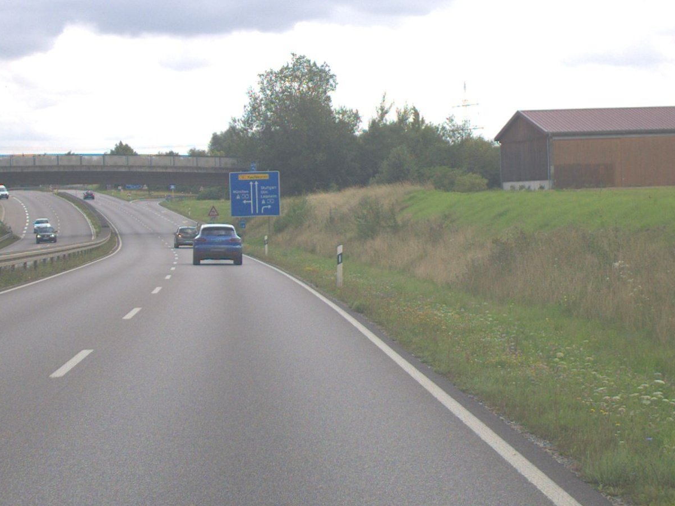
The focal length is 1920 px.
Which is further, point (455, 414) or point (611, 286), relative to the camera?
point (611, 286)

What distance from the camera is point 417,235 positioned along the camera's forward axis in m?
73.2

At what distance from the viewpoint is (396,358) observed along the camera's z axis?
21.7 metres

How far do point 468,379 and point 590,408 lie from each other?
363 centimetres

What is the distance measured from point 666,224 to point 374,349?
1536cm

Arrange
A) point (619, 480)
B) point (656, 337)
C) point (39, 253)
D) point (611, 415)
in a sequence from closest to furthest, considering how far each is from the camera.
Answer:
point (619, 480), point (611, 415), point (656, 337), point (39, 253)

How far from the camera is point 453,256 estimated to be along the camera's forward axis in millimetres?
57194

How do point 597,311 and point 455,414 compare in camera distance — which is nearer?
point 455,414

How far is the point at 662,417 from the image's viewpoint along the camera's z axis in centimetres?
1465

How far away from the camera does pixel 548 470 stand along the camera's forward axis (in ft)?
39.1

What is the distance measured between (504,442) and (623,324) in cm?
1522

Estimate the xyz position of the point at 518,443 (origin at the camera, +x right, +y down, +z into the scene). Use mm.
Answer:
(1257, 1318, 13447)

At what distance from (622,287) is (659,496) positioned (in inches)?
834

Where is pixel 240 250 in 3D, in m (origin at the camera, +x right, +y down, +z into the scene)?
(-3.73, -0.11, 73.58)

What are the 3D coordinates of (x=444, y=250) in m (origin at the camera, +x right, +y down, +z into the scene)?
(3.41, -0.07, 61.28)

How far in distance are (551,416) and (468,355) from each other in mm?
6380

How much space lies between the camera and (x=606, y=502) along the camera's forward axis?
10.6m

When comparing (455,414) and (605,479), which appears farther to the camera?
(455,414)

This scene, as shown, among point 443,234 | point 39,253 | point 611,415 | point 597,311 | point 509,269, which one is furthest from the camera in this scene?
point 443,234

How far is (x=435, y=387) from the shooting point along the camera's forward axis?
705 inches

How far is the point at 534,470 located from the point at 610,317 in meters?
18.0

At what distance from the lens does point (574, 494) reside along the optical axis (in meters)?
10.9

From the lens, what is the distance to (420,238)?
72175 mm
